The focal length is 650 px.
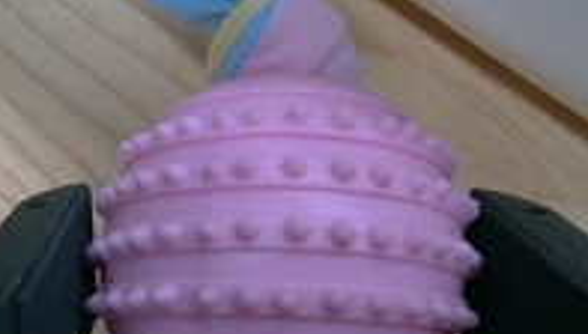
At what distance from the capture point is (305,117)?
76mm

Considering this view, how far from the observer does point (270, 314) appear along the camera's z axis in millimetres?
69

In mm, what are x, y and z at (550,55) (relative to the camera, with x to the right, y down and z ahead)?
(49, -22, 134)

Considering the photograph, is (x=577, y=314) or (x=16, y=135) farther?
(x=16, y=135)

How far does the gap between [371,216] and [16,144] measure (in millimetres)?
85

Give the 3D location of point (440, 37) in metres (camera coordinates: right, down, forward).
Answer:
(0.033, -0.029, 0.154)

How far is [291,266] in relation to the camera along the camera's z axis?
0.071m

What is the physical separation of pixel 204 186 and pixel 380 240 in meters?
0.021

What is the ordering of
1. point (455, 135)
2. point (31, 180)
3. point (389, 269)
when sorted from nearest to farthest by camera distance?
point (389, 269)
point (31, 180)
point (455, 135)

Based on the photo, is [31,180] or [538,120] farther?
[538,120]

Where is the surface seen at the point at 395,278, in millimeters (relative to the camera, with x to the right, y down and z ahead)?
(11, 13, 75)

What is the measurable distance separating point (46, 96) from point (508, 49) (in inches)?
3.77

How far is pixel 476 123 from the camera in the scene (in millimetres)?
148

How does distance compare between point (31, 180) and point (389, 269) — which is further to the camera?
point (31, 180)

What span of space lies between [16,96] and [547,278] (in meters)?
0.105

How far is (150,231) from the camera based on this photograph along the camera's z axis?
0.076 m

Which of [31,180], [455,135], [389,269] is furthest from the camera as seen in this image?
[455,135]

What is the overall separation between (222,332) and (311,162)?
0.022 meters

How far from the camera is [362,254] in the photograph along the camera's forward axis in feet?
0.239

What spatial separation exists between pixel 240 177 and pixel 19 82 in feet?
0.265

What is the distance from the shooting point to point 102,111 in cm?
13.3

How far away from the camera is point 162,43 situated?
0.141 metres

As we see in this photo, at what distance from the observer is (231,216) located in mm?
72
